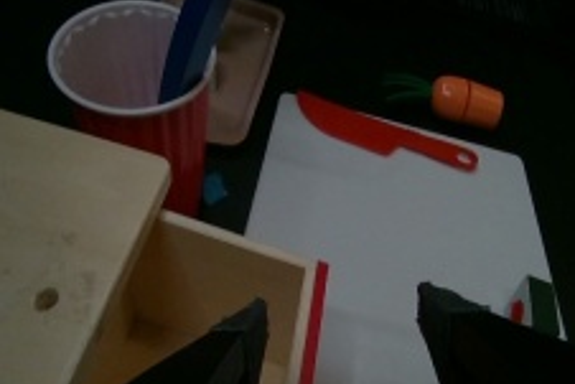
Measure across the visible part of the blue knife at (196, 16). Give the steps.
Real size ≈ 2.0 cm
Opposite edges: (181, 10), (219, 25)
Apparent size = √((219 − 181)² + (25 − 10)²) = 41 px
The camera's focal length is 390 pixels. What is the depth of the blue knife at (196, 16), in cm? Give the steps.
Distance from the camera = focal length × real size ÷ apparent size = 390 × 2.0 ÷ 41 = 19.0 cm
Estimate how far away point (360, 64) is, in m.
0.47
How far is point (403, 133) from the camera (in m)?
0.41
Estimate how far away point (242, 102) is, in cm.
39.8
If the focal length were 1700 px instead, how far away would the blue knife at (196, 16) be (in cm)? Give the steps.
Distance from the camera = focal length × real size ÷ apparent size = 1700 × 2.0 ÷ 41 = 82.9 cm
